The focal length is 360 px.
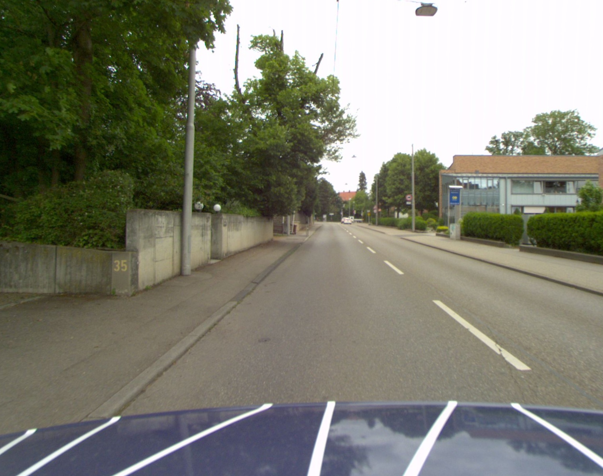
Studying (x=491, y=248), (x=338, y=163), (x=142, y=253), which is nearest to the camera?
(x=142, y=253)

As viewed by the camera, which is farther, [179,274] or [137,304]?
[179,274]

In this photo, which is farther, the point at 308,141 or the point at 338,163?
the point at 338,163

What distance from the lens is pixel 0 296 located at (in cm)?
727

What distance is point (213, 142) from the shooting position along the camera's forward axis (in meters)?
16.5

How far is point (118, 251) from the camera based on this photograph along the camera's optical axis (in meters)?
7.57

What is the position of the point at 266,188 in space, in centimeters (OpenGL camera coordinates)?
(-171, 265, -1909)

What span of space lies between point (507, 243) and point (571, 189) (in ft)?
100

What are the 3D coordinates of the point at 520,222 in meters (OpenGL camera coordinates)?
(11.03, 0.77, -17.00)

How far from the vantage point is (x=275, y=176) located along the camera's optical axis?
17.8 meters

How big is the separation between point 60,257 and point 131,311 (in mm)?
1858

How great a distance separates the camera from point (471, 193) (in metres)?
39.3

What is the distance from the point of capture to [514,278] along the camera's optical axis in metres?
9.58

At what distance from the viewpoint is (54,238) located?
283 inches

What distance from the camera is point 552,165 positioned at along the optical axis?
4287 centimetres

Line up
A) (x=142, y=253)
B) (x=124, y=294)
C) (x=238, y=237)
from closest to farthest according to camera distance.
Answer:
(x=124, y=294) → (x=142, y=253) → (x=238, y=237)

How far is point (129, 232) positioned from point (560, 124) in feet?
224

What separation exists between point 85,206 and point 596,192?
23507 millimetres

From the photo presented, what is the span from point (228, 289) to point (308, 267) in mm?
4283

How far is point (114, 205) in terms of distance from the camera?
7207 mm

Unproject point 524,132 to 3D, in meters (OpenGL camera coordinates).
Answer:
(42.52, 19.96, -63.75)

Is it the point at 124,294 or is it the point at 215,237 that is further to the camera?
the point at 215,237

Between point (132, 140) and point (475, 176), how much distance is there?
3853 cm
